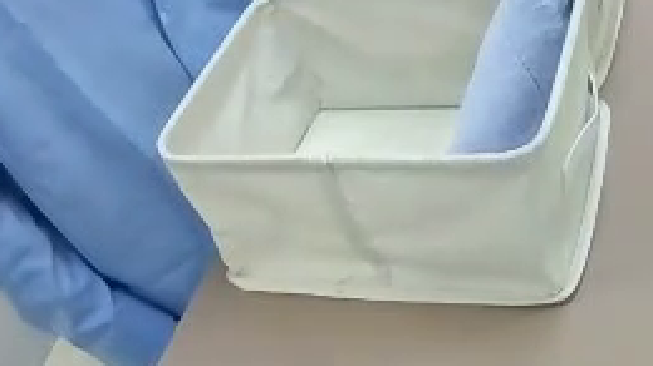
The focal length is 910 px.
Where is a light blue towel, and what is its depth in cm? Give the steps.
Location: (518, 58)
Opposite edges: (490, 25), (562, 49)
Apparent size = sqrt((562 - 490)^2 + (49 - 25)^2) = 76 px
Actual size: about 5.4 cm
Depth = focal length * actual size / apparent size = 910 * 5.4 / 76 = 64.7 cm
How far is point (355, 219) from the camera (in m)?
0.602
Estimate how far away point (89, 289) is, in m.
0.707
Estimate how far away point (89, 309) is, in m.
0.708
